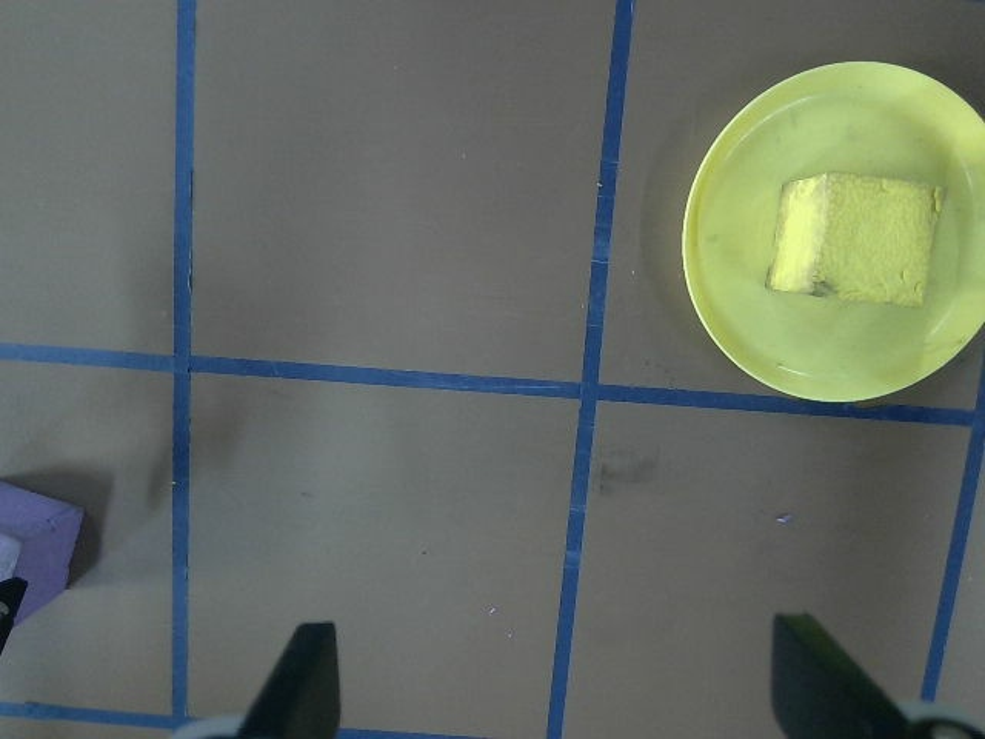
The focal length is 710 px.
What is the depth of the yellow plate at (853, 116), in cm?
38.9
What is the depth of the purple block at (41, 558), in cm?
41.6
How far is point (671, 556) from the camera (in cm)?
44.3
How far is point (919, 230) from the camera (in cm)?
34.8
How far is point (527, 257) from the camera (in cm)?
41.3
